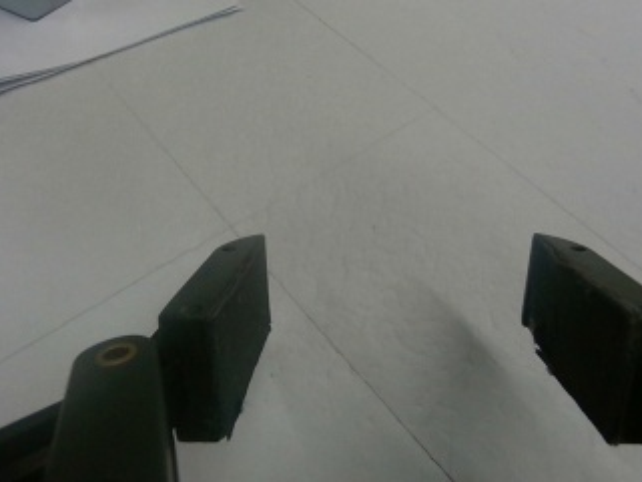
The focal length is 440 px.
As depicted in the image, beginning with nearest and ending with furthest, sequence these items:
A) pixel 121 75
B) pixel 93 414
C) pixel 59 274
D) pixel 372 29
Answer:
pixel 93 414
pixel 59 274
pixel 121 75
pixel 372 29

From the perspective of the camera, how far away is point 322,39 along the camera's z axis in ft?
0.61

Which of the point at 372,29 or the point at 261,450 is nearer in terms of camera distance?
the point at 261,450

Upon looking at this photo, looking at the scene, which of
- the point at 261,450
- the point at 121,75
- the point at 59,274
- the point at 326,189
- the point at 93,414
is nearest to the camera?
the point at 93,414

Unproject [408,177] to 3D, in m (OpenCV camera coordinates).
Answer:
(0.030, -0.022, 0.147)

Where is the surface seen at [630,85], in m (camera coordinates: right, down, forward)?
(0.141, -0.071, 0.186)

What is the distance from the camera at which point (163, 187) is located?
13.9 cm

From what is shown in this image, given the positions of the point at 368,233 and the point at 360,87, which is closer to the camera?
the point at 368,233

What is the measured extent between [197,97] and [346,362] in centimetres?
10.9

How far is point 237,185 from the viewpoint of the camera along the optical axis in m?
0.14

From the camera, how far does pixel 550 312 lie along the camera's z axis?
8.3 centimetres

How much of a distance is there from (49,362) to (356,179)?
0.10 metres

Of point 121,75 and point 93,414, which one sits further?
point 121,75

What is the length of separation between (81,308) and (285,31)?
0.14 metres

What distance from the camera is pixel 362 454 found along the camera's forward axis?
3.99 inches

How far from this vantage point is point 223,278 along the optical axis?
0.08 metres

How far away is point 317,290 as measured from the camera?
123mm

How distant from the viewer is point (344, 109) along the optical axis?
0.535 ft

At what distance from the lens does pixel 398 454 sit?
0.10 m

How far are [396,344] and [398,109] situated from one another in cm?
9.3

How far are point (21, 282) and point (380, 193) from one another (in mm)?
104

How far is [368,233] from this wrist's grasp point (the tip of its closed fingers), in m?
0.03

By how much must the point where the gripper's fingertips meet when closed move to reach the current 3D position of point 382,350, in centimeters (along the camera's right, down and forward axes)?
(-0.2, 2.3, 0.4)

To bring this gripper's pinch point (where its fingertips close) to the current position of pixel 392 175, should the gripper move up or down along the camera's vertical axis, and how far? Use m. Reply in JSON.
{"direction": "up", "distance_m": 0.029}

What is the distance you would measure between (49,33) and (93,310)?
119mm

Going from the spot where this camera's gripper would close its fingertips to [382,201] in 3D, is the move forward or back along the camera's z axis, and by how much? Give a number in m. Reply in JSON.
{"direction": "forward", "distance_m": 0.030}

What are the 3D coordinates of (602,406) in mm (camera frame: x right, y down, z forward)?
(47, 28, 69)
